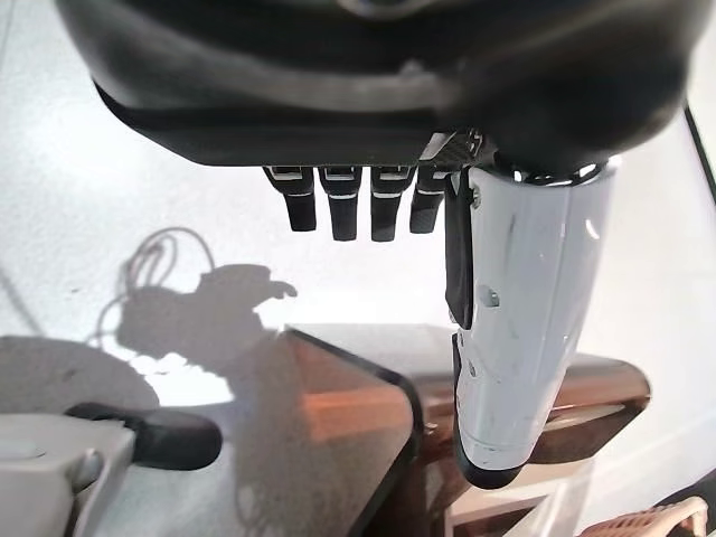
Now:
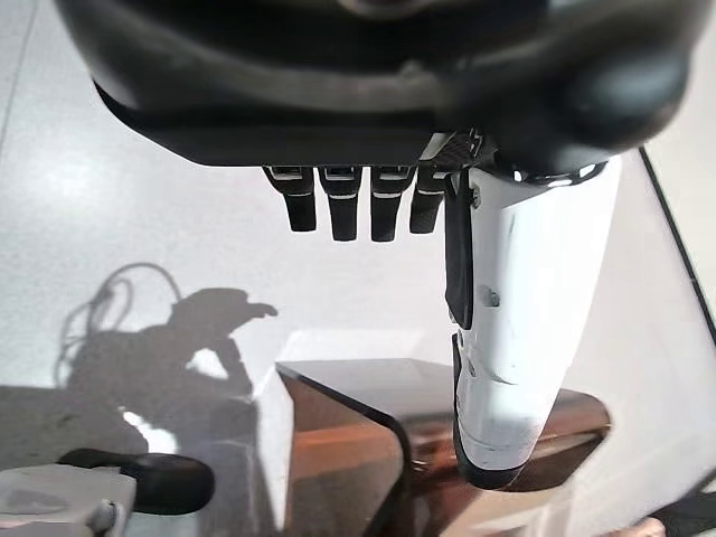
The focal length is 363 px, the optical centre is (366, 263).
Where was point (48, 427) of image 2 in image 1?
[53, 380]
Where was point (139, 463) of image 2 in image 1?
[145, 419]
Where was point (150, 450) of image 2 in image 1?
[160, 406]
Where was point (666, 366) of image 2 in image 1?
[702, 340]
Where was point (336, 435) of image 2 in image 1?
[347, 398]
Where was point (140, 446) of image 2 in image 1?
[149, 402]
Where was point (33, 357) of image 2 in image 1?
[35, 310]
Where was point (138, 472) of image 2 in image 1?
[141, 427]
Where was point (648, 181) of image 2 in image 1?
[694, 142]
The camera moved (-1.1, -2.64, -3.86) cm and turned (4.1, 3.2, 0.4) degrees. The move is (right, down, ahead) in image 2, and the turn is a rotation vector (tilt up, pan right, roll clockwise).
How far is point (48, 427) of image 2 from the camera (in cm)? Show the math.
Same point in image 1: (53, 380)
Lens distortion: small
With the camera's turn undone = (53, 380) rotated by (-4.1, -3.2, -0.4) degrees = (7, 419)
Parallax in x = 7 − 48 = -41 px
Pixels from centre = 7 − 366 = -359 px
Depth = (focal length × move right − pixels from centre × move ahead) / parallax = (363 × (-1.1) − (-359) × (-3.86)) / (-41) = (-399.3 − 1385.74) / (-41) = -1785.04 / (-41) = 43.5 cm
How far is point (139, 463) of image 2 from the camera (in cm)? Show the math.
Same point in image 1: (145, 419)
Lens distortion: small
With the camera's turn undone = (145, 419) rotated by (-4.1, -3.2, -0.4) degrees = (109, 459)
Parallax in x = 109 − 139 = -30 px
Pixels from centre = 109 − 366 = -257 px
Depth = (focal length × move right − pixels from centre × move ahead) / parallax = (363 × (-1.1) − (-257) × (-3.86)) / (-30) = (-399.3 − 992.02) / (-30) = -1391.32 / (-30) = 46.4 cm
